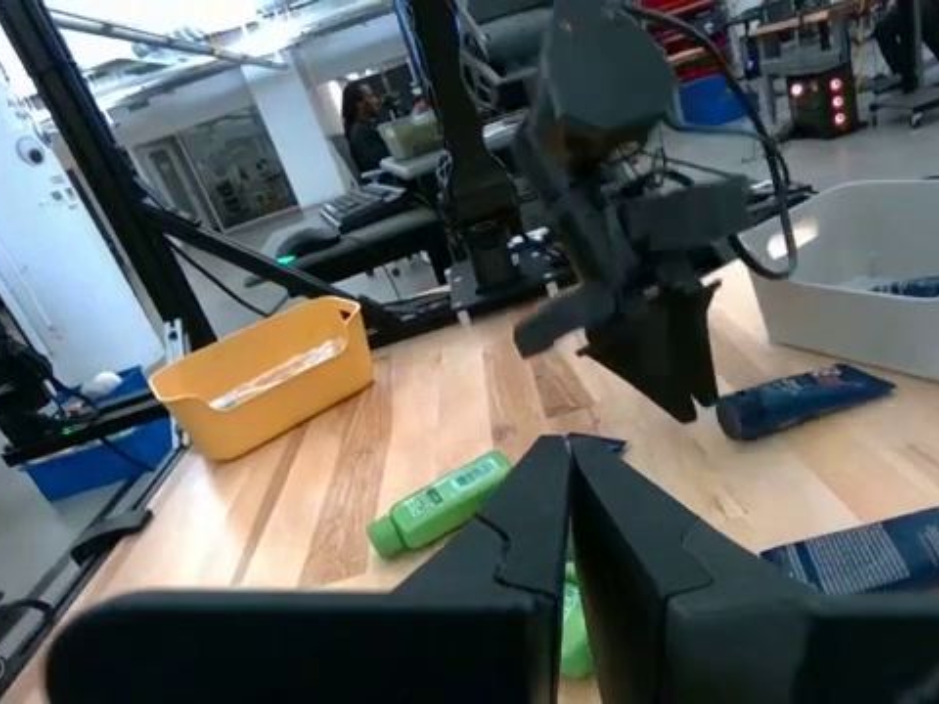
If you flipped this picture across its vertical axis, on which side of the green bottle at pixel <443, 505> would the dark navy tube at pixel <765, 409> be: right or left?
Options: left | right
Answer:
left
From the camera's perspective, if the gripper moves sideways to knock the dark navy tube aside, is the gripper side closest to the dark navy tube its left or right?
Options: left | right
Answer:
right
